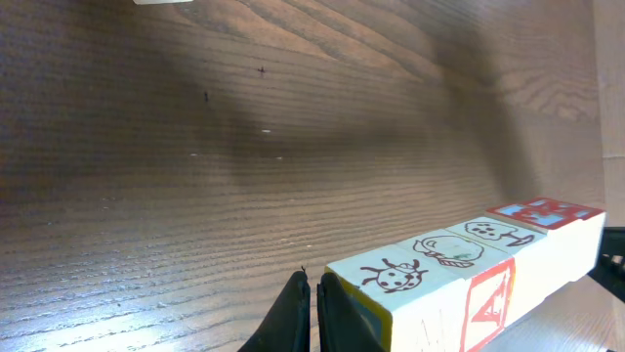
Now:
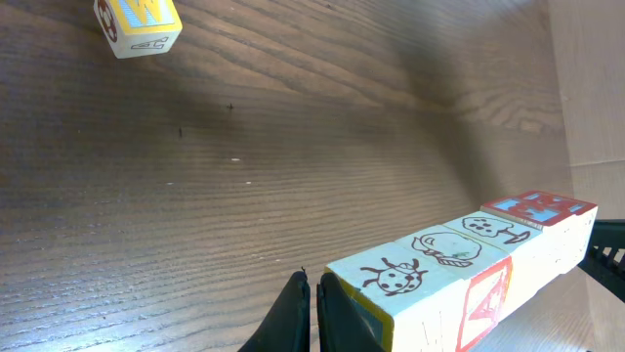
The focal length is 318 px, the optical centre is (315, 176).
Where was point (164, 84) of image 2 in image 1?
[189, 39]
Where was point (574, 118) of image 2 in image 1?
[612, 106]
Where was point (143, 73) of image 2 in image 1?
[164, 24]
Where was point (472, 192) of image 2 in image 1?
[505, 180]
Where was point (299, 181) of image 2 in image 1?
[333, 159]
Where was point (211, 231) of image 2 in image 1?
[238, 211]
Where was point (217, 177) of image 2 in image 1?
[245, 150]
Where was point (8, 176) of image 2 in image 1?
[8, 136]
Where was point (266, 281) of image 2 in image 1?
[295, 268]
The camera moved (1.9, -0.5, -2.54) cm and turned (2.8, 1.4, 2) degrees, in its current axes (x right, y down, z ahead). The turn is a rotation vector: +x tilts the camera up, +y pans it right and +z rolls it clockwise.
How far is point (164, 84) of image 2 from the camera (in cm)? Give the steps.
Match in image 1: (189, 39)
Lens distortion: small
With the camera's turn undone = (189, 39) rotated by (-2.8, -1.4, -2) degrees = (178, 60)
Parallax in y = 60 - 84 = -24 px
Pixels from centre = 60 - 176 = -116 px
Depth = (focal length × move down - pixels from centre × move ahead) / parallax = (318 × (-0.5) - (-116) × (-2.54)) / (-24) = (-159 - 294.64) / (-24) = -453.64 / (-24) = 18.9 cm
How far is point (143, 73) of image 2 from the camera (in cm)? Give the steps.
Match in image 1: (164, 24)
Lens distortion: small
With the camera's turn undone = (164, 24) rotated by (-2.8, -1.4, -2) degrees = (153, 46)
Parallax in y = 46 - 73 = -27 px
Pixels from centre = 46 - 176 = -130 px
Depth = (focal length × move down - pixels from centre × move ahead) / parallax = (318 × (-0.5) - (-130) × (-2.54)) / (-27) = (-159 - 330.2) / (-27) = -489.2 / (-27) = 18.1 cm
